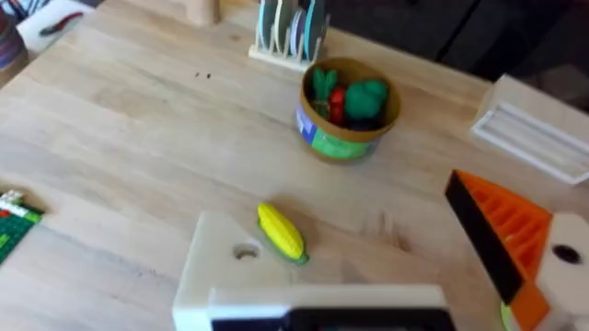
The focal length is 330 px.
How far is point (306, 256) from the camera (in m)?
0.405
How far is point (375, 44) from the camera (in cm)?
66.4
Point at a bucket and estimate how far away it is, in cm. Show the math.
Pixel: (338, 143)
Opposite edges: (338, 161), (358, 61)
Span in pixels = √((358 - 338)² + (161 - 61)²) = 102 px
True span ≈ 14.8 cm
Depth = focal length · true span / span in pixels = 330 · 14.8 / 102 = 47.9 cm
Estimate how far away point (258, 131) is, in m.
0.511
